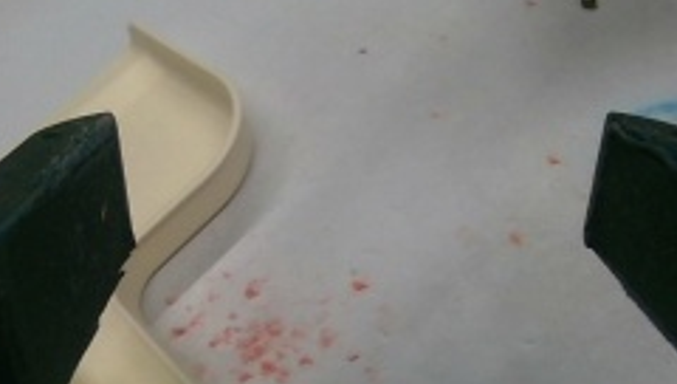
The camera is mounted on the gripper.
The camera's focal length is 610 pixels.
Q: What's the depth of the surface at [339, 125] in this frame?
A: Roughly 21.2 cm
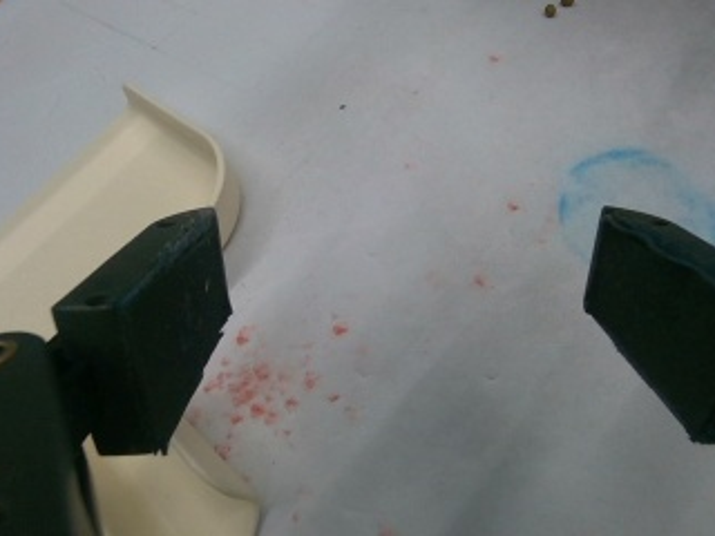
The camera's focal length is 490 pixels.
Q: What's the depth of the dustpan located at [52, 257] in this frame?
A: Roughly 19.6 cm
